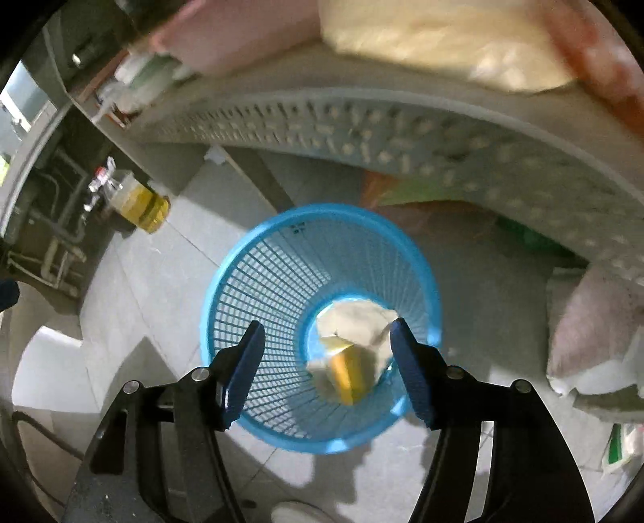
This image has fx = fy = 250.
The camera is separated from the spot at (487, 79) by 8.4 centimeters.
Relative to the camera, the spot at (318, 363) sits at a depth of 38.3 centimeters.
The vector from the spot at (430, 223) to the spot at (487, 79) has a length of 38.0 centimeters.
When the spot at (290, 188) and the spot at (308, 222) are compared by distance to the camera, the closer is the spot at (308, 222).
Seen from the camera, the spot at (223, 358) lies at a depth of 8.1 centimeters.
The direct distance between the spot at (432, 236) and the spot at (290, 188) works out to 35.7 centimeters.
